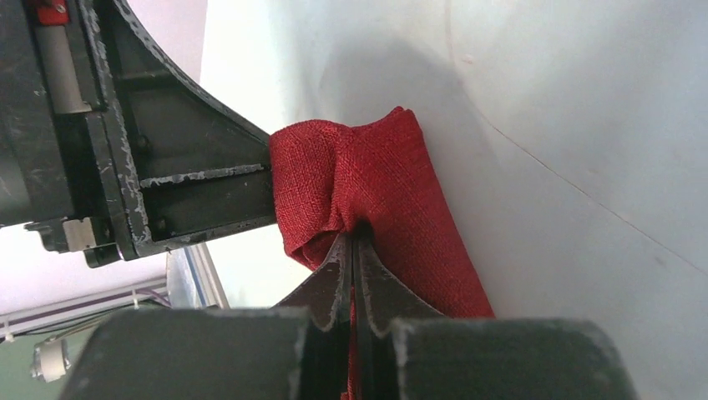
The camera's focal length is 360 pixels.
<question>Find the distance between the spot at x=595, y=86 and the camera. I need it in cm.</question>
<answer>8.3 cm.</answer>
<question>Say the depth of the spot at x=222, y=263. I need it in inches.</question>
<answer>14.0 in.</answer>
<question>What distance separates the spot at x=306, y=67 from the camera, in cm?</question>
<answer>18.3 cm.</answer>
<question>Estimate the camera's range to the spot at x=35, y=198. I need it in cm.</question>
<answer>10.5 cm.</answer>
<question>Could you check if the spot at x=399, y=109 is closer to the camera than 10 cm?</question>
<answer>Nope.</answer>
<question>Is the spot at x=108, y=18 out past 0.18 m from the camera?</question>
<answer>Nope.</answer>
